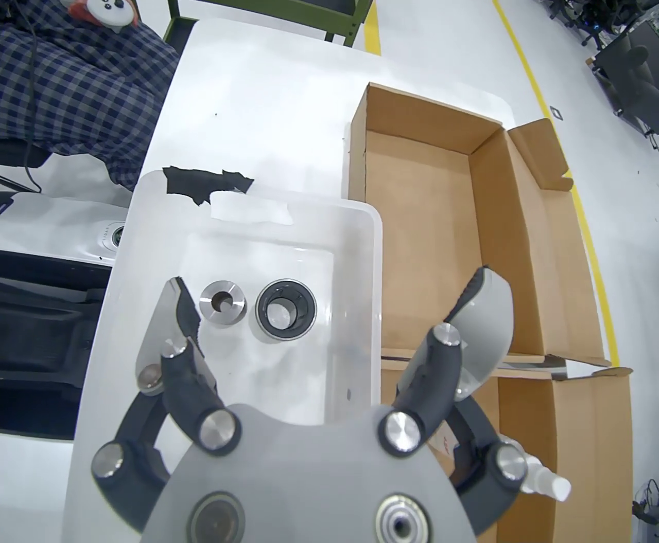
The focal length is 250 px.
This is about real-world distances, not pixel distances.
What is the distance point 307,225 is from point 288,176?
10.5 cm

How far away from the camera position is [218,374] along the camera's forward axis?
0.246 metres

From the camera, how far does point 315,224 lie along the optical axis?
24.9 centimetres

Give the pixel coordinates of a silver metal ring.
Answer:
(220, 303)

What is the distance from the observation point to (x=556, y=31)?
7.747ft

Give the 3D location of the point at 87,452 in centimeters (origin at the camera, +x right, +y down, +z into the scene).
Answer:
(-14.1, 11.4, 13.5)

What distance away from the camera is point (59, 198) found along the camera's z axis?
0.476m

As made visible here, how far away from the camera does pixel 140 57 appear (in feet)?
1.329

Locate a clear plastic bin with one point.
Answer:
(360,288)

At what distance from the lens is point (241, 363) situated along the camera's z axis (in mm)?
253

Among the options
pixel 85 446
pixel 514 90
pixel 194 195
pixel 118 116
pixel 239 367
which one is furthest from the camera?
pixel 514 90

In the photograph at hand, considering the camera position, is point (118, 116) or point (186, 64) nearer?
point (186, 64)

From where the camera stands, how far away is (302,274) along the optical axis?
11.39 inches

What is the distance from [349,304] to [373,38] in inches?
73.69

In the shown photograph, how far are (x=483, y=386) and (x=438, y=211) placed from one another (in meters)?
0.239

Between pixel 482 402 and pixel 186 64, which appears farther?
pixel 186 64

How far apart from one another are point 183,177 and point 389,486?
0.217m

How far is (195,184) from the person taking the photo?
7.69 inches

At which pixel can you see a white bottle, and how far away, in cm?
(545,483), 14.8 cm

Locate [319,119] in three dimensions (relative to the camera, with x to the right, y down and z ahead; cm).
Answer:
(-0.3, -21.2, 35.5)
